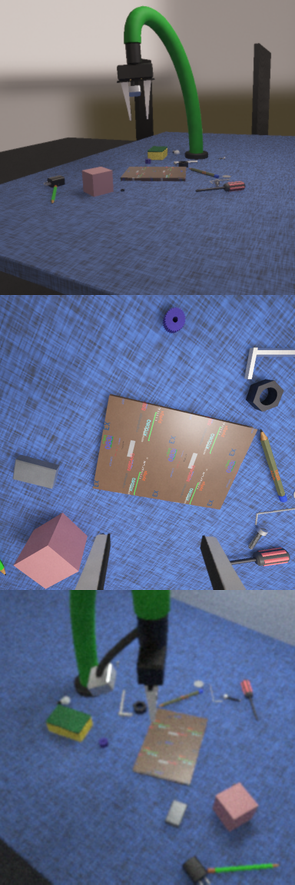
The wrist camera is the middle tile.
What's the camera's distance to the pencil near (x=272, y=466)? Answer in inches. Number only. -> 11.3
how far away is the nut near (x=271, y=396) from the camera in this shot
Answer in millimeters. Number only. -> 252
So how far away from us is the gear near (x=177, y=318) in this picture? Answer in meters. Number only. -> 0.207
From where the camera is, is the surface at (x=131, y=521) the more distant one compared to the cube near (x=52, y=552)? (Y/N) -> Y
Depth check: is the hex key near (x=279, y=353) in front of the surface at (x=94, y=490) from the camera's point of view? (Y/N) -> Y
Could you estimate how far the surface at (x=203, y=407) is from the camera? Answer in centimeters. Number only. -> 25.8
